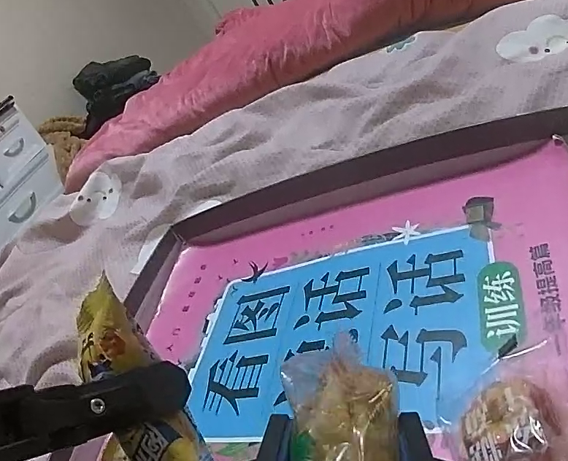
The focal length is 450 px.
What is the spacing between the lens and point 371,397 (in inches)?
3.97

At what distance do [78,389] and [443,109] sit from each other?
281 mm

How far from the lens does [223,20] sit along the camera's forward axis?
56.65 inches

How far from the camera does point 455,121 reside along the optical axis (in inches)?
11.23

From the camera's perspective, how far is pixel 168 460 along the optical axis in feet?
0.47

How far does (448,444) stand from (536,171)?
159 millimetres

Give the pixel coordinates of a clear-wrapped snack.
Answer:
(344, 459)

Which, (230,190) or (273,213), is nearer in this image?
(273,213)

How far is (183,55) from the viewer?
9.660ft

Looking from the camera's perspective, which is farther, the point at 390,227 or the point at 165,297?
the point at 165,297

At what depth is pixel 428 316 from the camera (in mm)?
188

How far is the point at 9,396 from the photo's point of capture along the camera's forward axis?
0.09m

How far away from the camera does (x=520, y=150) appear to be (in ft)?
0.76

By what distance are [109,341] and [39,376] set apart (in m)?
0.26

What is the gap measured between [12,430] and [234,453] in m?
0.12

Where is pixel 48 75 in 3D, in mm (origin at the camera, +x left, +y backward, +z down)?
(1216, -1989, -838)

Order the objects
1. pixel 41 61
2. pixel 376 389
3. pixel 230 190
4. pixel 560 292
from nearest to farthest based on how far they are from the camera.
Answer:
pixel 376 389
pixel 560 292
pixel 230 190
pixel 41 61

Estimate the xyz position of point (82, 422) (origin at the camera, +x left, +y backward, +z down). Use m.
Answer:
(0.065, -0.120, 0.056)
